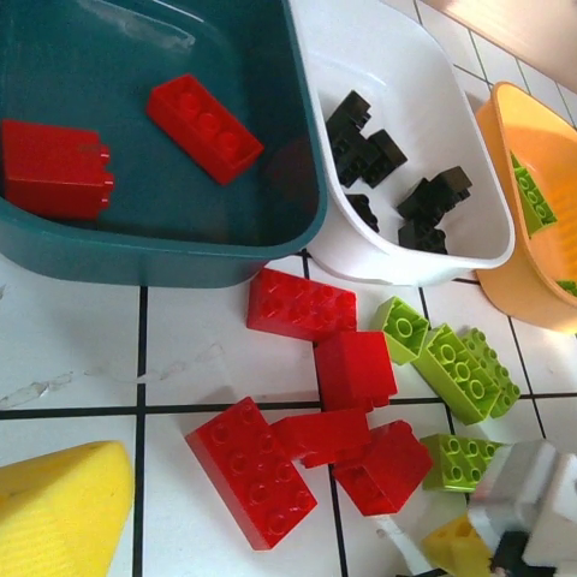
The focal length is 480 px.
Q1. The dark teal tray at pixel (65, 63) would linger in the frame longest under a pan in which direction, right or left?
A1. Left.

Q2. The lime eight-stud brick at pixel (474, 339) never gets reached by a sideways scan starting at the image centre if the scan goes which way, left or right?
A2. Left.

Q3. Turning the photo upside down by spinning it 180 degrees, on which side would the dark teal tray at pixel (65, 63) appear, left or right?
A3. Right.

